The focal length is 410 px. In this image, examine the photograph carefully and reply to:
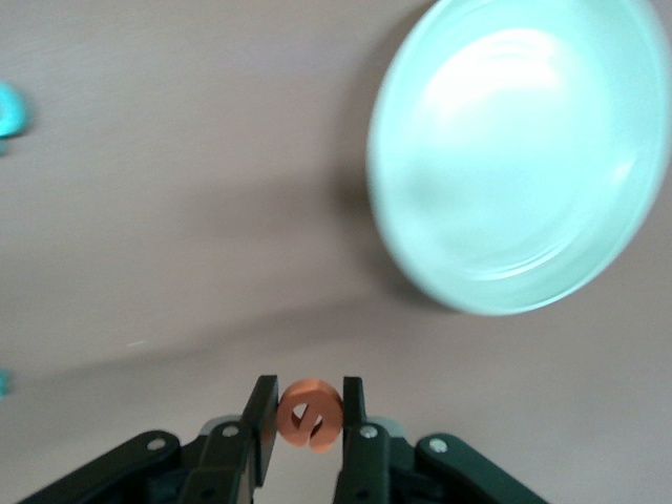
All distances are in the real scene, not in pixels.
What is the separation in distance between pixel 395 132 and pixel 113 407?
0.22m

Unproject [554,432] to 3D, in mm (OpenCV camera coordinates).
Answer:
(176, 146, 328)

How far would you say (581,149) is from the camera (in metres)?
0.26

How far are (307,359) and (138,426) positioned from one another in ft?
0.35

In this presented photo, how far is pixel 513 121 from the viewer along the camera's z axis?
9.71 inches

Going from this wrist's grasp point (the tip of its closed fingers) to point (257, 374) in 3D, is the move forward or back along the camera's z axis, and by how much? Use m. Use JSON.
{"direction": "forward", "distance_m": 0.088}

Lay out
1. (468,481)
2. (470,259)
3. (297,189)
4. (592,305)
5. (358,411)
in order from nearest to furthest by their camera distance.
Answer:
(468,481) → (358,411) → (297,189) → (470,259) → (592,305)

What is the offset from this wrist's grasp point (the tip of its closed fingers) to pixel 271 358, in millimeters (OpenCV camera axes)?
(-31, 5, 87)

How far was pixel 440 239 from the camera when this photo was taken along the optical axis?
0.25 m

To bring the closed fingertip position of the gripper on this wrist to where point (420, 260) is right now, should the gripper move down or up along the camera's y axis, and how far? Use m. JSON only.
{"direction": "up", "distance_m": 0.056}

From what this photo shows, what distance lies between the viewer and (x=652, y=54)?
243 millimetres

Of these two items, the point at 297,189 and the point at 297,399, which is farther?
the point at 297,189

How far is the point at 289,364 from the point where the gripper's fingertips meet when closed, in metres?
0.09

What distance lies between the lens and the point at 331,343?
0.26 metres

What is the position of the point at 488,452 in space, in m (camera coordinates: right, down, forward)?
(0.118, 0.156, 0.316)

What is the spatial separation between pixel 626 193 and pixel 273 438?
26.9 centimetres

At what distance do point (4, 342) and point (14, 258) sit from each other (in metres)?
0.05

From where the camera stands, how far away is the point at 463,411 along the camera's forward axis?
0.30m

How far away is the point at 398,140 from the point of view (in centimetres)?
21.9

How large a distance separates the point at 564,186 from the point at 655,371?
0.20 m

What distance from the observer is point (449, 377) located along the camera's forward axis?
0.946 ft

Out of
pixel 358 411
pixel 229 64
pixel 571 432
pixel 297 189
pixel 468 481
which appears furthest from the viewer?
pixel 571 432

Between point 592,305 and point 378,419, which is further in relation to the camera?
point 592,305

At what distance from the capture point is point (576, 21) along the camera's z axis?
0.776 feet

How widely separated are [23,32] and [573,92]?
29.7 centimetres

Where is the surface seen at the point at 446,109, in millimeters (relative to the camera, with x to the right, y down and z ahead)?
(62, -83, 233)

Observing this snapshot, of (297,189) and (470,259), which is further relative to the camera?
(470,259)
